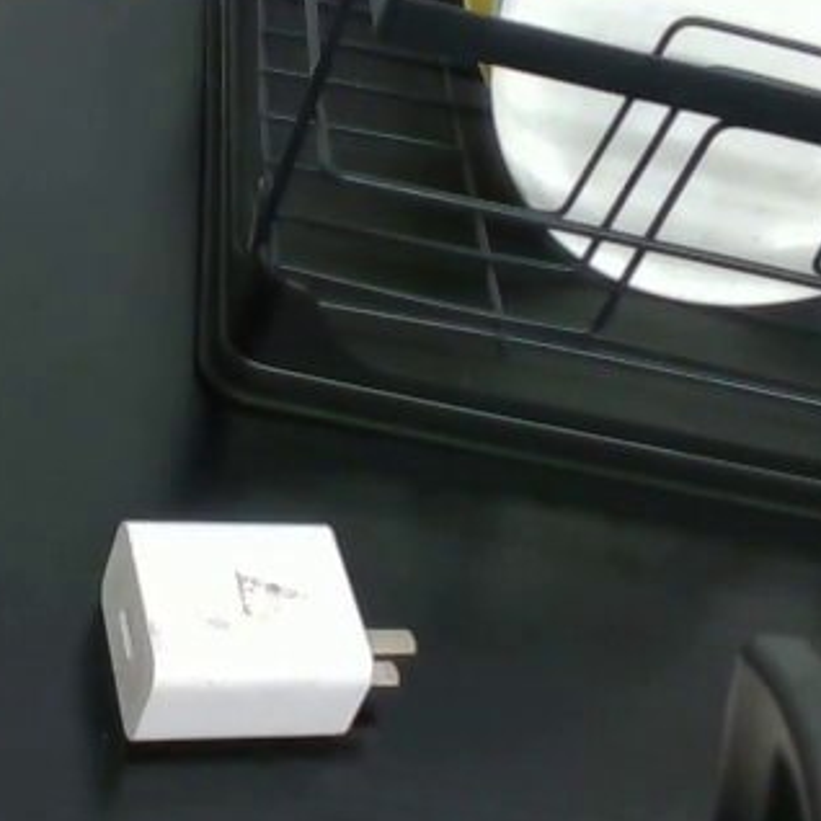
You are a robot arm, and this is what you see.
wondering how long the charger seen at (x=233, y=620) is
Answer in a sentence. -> Based on the photo, the length of the charger seen at (x=233, y=620) is estimated at 73 millimetres.
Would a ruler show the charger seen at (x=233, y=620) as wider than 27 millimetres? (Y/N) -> Y
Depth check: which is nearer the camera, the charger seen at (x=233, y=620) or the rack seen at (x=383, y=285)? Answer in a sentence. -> Comparing the charger seen at (x=233, y=620) with the rack seen at (x=383, y=285), the nearer to the camera is the charger.
